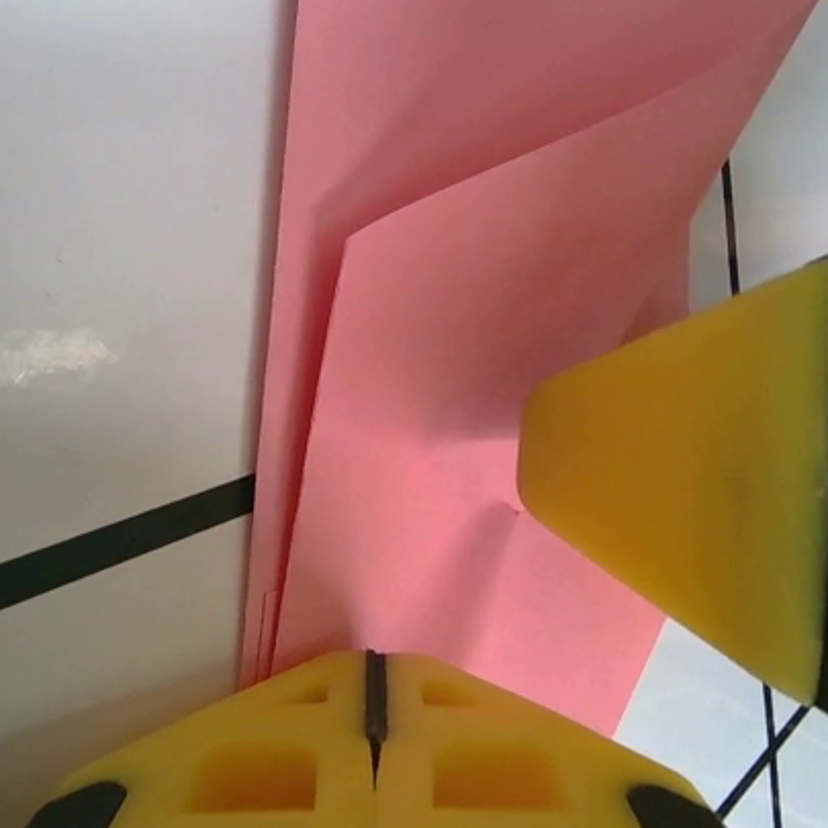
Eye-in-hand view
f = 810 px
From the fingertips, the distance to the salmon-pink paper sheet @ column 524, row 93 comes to 85 millimeters.
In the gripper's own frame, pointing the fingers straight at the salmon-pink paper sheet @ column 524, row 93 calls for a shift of 22 millimeters to the right and 60 millimeters up.
